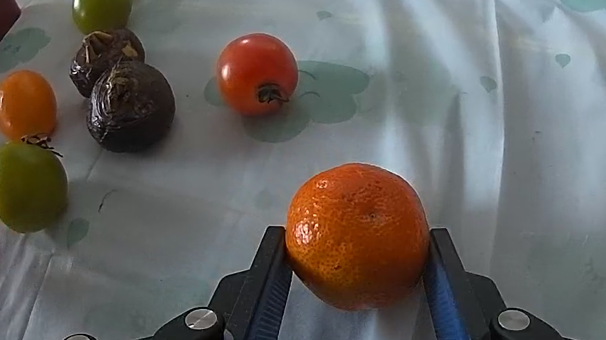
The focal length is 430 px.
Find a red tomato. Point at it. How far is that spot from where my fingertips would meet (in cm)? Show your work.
Where the fingertips would meet: at (358, 245), depth ≈ 12.9 cm
Red tomato: at (255, 70), depth ≈ 15.1 cm
Forward = object depth - fingertip depth = 15.1 - 12.9 = 2.2 cm
Right of the fingertips ≈ -3.7 cm
Down from the fingertips ≈ -5.8 cm
Total distance = √(forward² + right² + down²) = √(2.2² + (-3.7)² + (-5.8)²) = 7.2 cm
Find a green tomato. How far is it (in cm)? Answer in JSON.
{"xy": [28, 185], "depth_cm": 12.2}
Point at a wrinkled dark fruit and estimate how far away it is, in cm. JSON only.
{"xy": [132, 107], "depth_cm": 14.9}
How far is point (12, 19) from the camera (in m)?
0.242
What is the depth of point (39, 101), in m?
0.156
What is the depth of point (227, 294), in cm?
8.7
